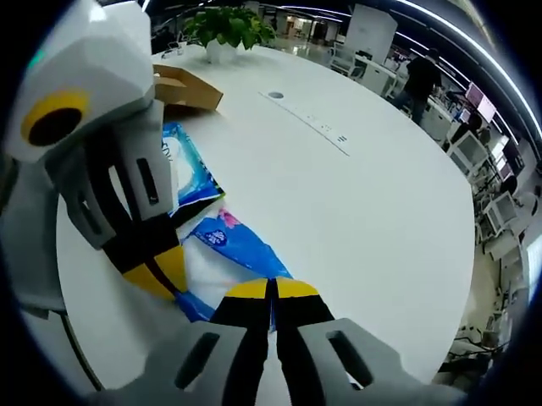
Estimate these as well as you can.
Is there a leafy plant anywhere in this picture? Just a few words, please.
Yes, a green leafy plant.
Let me know the depth of the point at (175, 253). [cm]
Around 10 cm
From where the camera stands, is the point at (281, 152) or the point at (208, 198) closer?
The point at (208, 198)
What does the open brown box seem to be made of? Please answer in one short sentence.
It seems to be made of cardboard.
what is distance of the counter @ (364, 212) to the camera
[cm]
Around 24 cm
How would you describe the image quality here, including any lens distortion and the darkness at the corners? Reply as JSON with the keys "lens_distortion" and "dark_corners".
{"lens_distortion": "strong fisheye curve", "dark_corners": true}
